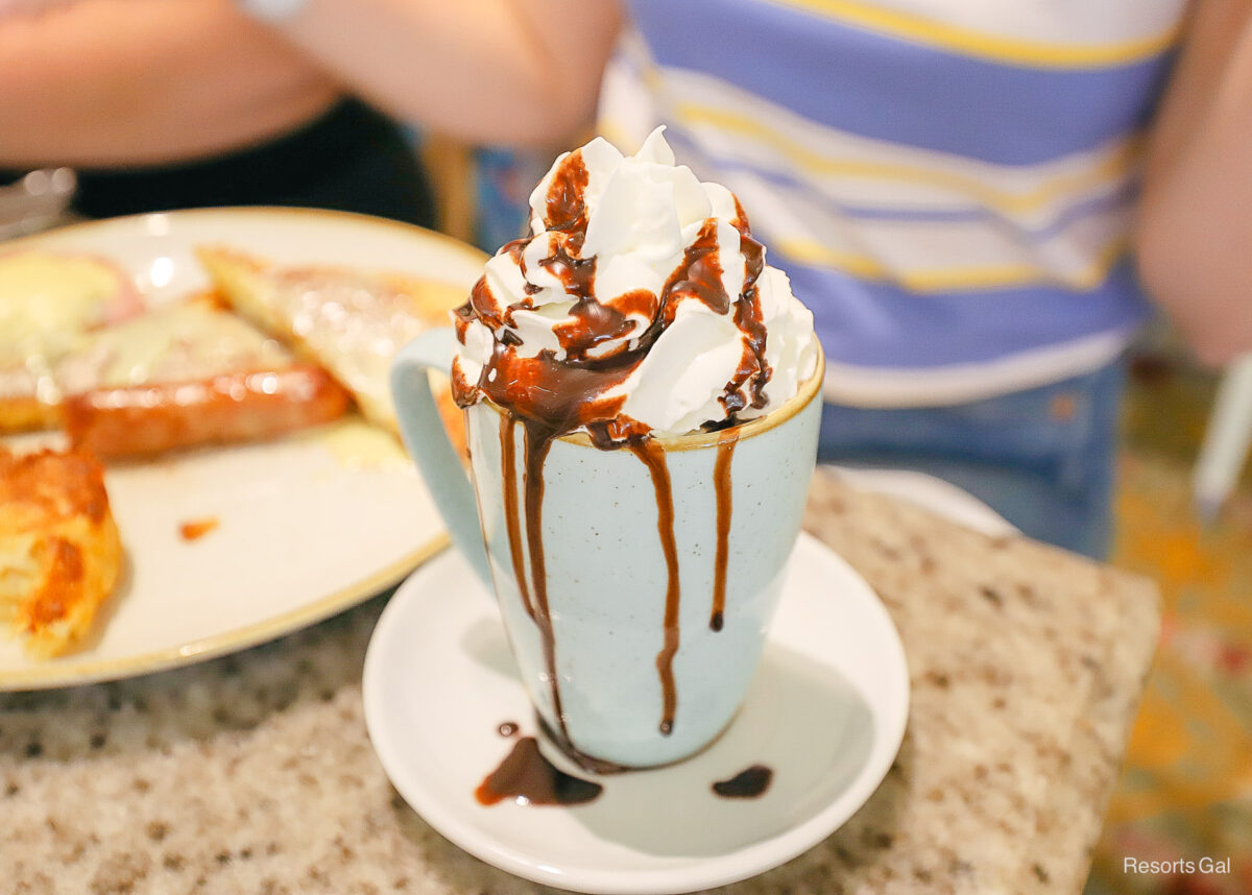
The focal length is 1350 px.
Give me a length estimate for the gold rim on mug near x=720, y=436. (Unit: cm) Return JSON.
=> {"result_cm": 8.2}
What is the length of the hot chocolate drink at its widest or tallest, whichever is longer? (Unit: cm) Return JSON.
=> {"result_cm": 15.7}
